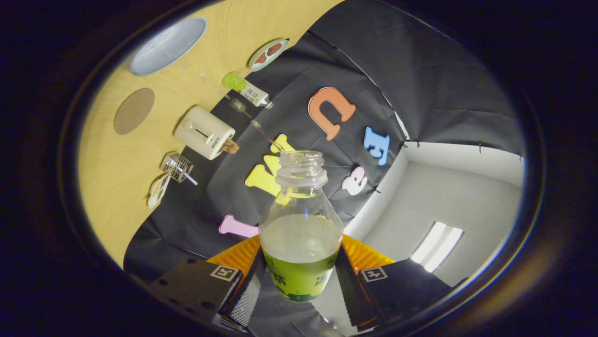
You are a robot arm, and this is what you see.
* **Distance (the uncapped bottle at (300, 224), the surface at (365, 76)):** 117 cm
